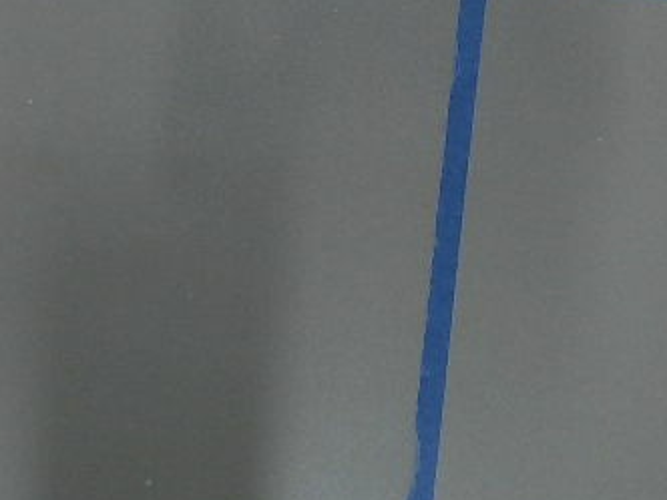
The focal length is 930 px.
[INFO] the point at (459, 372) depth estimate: 14.8 in
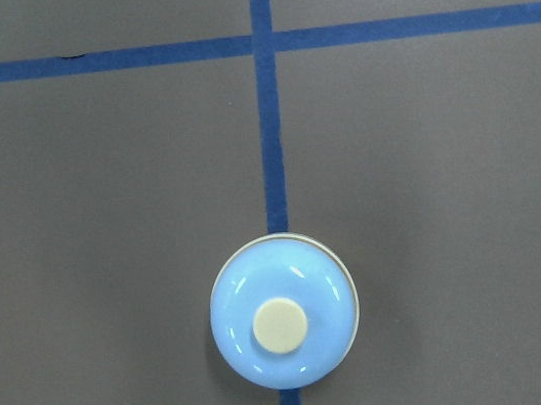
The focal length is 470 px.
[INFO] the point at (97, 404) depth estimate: 9.0 in
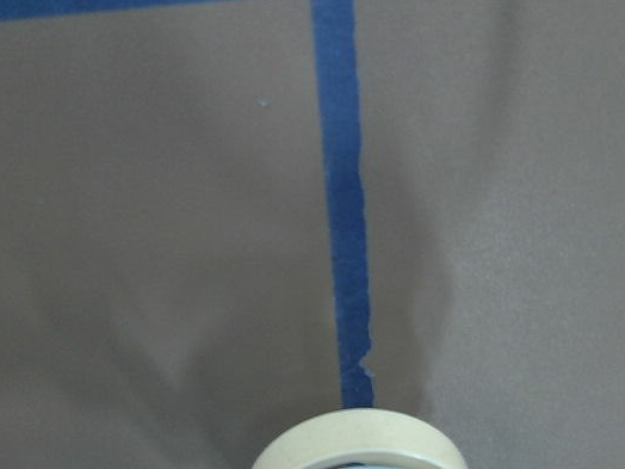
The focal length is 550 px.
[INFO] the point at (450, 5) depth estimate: 5.2 in
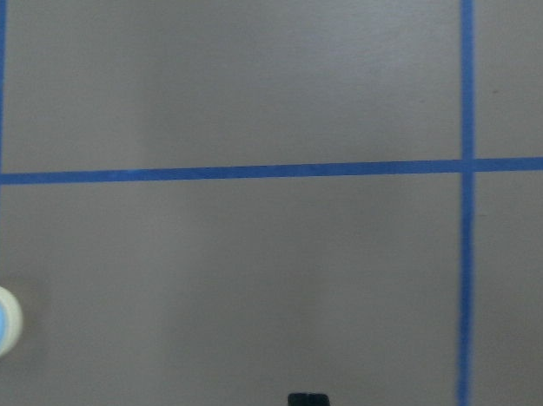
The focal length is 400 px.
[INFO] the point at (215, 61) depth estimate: 13.3 in
